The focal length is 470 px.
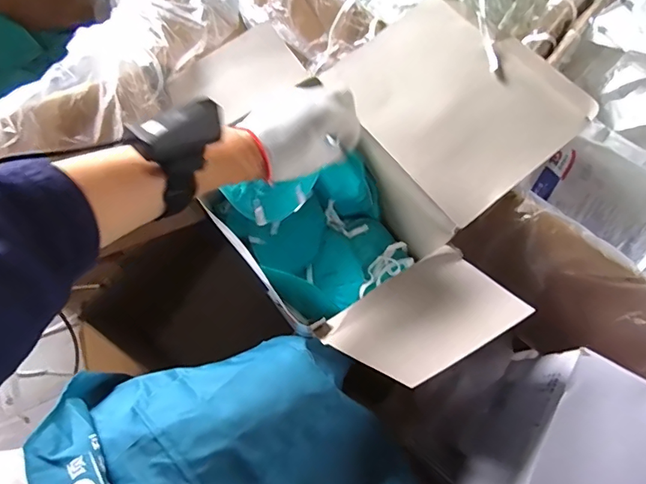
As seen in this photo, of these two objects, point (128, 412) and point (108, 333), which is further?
point (108, 333)

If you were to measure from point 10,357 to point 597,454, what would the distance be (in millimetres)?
509

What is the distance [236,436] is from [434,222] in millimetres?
317

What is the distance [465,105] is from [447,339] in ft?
0.901

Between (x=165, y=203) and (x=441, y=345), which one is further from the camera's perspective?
(x=441, y=345)

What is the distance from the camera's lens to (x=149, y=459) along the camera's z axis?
442mm

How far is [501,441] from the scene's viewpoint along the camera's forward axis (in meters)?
0.554

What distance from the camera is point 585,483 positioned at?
1.484 feet

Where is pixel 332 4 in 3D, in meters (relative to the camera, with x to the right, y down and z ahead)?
(0.013, -0.318, 0.625)

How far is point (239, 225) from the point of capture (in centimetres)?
64.8

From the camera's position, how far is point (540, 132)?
0.529 metres

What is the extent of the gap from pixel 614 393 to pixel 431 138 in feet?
1.067

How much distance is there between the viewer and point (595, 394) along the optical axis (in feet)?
1.559

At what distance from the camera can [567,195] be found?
0.582 m

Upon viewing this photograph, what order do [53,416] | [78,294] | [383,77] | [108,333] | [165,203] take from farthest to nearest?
[108,333]
[78,294]
[383,77]
[53,416]
[165,203]

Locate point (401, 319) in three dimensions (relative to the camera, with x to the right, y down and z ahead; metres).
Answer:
(0.080, 0.079, 0.480)

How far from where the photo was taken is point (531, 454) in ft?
1.528

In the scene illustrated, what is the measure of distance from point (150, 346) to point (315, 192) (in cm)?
48.9

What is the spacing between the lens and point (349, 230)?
0.646 meters

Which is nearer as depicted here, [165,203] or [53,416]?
[165,203]

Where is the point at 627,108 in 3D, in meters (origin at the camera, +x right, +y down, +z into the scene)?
(0.378, -0.166, 0.593)

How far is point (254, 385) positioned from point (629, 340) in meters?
0.402

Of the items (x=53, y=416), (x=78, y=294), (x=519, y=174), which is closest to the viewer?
(x=53, y=416)
